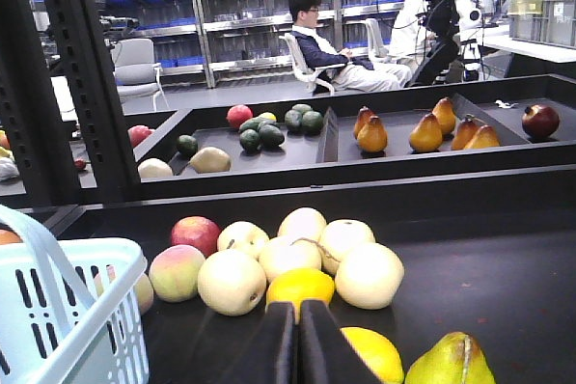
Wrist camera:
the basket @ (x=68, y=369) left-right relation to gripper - Left
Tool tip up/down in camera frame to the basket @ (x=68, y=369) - Down
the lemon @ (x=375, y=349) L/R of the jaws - Right
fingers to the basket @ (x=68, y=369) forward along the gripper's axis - 17 cm
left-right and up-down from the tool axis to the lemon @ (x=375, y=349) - 8 cm to the right, then 20 cm down
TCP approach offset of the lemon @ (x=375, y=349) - 26 cm
